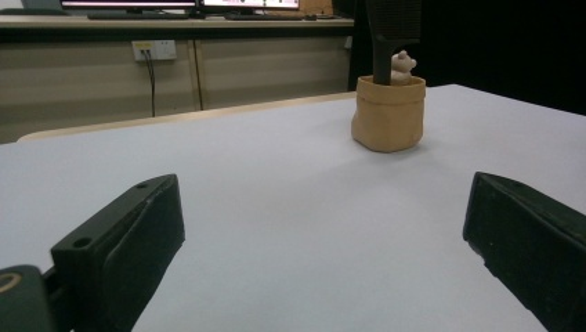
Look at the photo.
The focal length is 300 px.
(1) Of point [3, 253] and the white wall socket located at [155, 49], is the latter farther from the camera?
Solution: Yes
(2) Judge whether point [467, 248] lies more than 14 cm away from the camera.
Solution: Yes
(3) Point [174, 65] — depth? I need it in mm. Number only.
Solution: 1352
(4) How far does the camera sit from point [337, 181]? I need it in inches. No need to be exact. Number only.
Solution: 12
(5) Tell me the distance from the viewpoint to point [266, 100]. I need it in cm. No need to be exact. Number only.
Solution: 167
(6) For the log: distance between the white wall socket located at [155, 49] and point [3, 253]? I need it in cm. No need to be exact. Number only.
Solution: 126
